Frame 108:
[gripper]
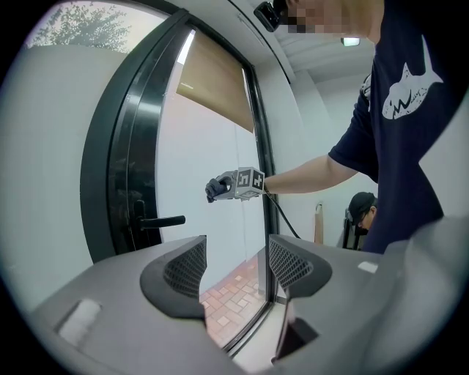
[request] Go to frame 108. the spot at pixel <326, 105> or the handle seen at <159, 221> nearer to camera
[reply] That's the handle seen at <159, 221>.
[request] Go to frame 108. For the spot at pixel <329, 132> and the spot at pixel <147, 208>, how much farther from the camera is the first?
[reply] 70.1 centimetres.
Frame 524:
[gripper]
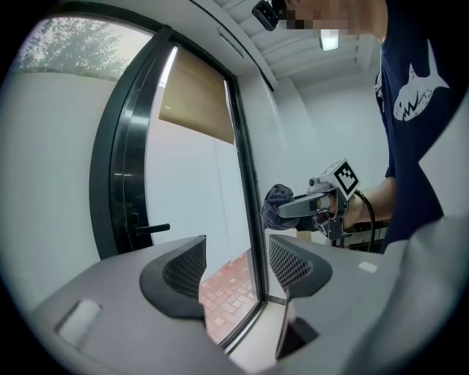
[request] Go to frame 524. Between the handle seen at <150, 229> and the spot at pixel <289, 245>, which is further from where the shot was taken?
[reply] My answer is the handle seen at <150, 229>.
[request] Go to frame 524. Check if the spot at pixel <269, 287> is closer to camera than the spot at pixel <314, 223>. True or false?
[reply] False.
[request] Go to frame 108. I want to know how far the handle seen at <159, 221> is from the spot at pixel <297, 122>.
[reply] Somewhere around 106.1 centimetres.
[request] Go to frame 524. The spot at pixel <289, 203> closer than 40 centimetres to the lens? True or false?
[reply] True.
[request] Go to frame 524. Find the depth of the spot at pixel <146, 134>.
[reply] I'd say 36.4 centimetres.
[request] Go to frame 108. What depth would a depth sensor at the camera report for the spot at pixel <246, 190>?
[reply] I'd estimate 30.0 centimetres.
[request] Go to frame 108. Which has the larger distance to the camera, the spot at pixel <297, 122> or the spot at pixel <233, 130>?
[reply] The spot at pixel <297, 122> sits farther back.
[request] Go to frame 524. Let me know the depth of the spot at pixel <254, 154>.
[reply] Depth: 95.7 centimetres.
